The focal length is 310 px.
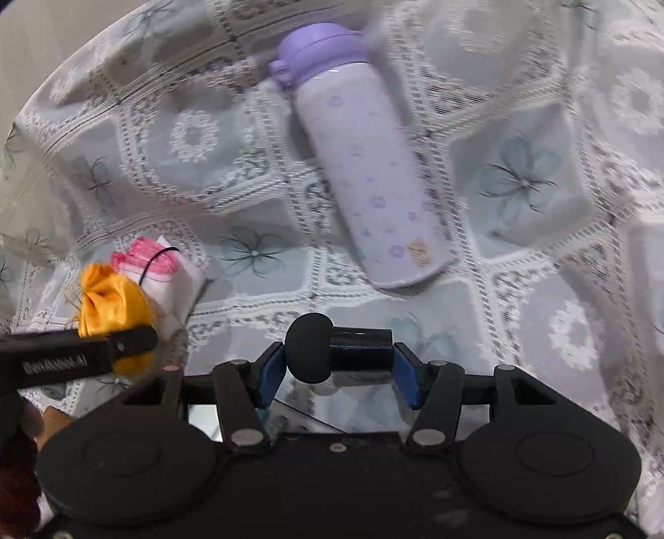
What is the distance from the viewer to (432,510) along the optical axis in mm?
38

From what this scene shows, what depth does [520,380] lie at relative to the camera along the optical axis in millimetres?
76

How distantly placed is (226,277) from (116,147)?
164mm

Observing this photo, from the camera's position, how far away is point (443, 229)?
0.212 metres

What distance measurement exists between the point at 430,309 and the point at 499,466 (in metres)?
0.164

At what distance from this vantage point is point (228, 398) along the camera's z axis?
0.237 feet

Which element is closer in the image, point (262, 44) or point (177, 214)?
point (262, 44)

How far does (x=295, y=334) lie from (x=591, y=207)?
7.29 inches

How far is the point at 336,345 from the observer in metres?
0.135

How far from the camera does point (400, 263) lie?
0.655 feet

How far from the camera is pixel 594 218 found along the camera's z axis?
0.138 meters

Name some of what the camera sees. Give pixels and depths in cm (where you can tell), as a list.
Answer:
- purple cap [323,54]: 16.0 cm
- lace tablecloth [519,174]

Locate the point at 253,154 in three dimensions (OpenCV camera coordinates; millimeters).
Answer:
(-69, -96, 228)

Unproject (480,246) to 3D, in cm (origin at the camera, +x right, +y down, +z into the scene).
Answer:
(10.8, -2.3, 22.2)

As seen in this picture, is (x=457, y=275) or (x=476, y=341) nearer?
(x=476, y=341)

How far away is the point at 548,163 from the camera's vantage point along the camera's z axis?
0.178 metres

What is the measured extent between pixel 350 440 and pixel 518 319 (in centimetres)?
16.4

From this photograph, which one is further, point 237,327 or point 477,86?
point 237,327
